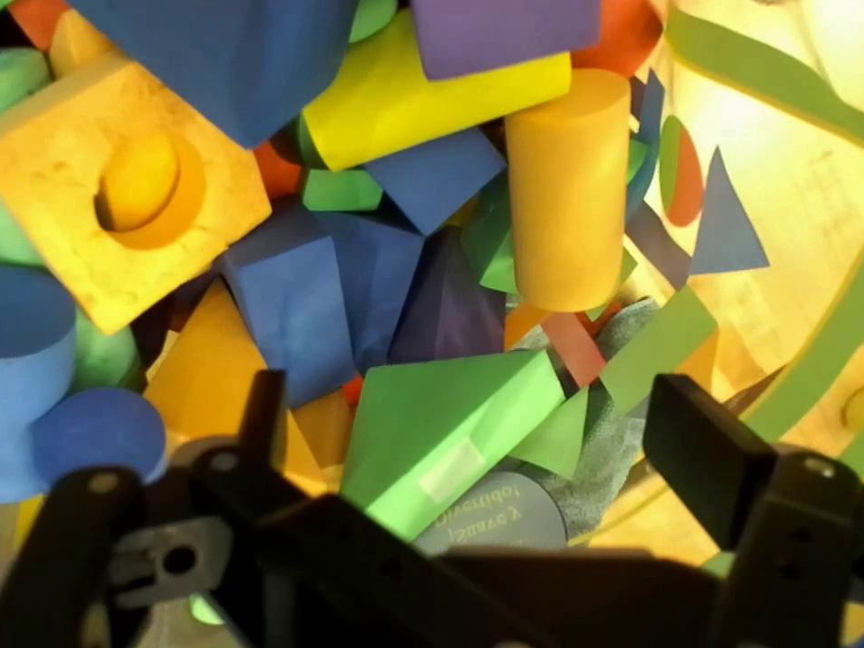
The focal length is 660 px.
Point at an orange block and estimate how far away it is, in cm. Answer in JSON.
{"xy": [281, 172], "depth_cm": 25.8}
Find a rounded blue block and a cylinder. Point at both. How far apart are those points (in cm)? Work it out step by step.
Rounded blue block: pixel (101, 430), depth ≈ 20.4 cm
Cylinder: pixel (565, 133), depth ≈ 20.7 cm
Difference across the image ≈ 17.2 cm
Depth difference = 20.7 - 20.4 = 0.3 cm
Total distance = sqrt(difference across the image^2 + depth difference^2) = sqrt(17.2^2 + 0.3^2) = 17.2 cm
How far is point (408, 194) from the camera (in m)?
0.23
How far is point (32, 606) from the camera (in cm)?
8.1
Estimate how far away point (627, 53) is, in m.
0.22
